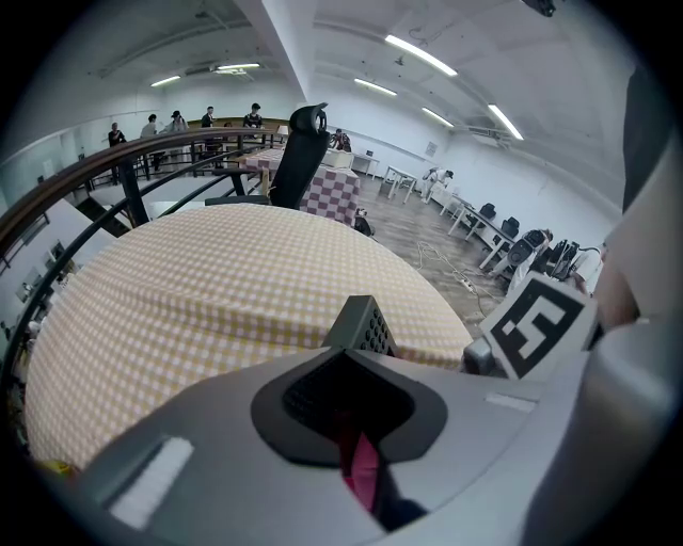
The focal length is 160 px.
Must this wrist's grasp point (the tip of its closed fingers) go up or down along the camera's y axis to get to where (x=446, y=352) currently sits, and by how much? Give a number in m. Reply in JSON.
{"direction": "down", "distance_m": 0.122}

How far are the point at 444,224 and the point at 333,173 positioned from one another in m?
4.219

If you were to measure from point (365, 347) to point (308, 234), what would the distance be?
15.00 inches

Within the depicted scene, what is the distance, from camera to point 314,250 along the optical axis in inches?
15.81

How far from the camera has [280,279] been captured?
1.000 ft

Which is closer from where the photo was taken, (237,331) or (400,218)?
(237,331)

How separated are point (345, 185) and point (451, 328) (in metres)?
1.477

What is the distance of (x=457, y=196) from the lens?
4.589 metres

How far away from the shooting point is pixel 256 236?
1.244ft

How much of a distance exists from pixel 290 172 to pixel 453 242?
3.787 m

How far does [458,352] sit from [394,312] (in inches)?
6.95

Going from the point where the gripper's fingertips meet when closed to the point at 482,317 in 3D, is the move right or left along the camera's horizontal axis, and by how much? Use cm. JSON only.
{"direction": "right", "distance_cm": 185.5}

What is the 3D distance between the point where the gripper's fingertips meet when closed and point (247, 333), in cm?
19.2

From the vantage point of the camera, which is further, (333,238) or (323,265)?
(333,238)

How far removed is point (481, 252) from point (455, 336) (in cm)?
476.7

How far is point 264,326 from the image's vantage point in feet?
0.754

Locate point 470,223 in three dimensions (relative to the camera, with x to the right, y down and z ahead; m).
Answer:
(4.420, -1.603, 4.583)

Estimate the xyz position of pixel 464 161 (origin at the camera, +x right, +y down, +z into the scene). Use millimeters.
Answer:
(4989, -4413, 4848)

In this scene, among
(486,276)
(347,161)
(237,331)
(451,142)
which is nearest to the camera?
(237,331)

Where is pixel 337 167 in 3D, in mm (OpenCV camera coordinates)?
(-45, -1068, 1519)

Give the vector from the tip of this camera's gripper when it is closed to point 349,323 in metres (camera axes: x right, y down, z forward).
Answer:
(-0.002, -0.009, 0.019)

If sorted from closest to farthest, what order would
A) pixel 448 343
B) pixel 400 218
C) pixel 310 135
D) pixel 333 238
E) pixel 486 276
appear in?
pixel 448 343
pixel 333 238
pixel 310 135
pixel 486 276
pixel 400 218

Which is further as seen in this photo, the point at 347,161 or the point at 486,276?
the point at 486,276

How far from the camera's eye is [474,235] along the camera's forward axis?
14.797 ft

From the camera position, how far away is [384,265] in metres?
0.448

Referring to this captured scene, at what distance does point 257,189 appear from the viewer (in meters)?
2.239

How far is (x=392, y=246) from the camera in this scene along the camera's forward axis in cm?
241.3
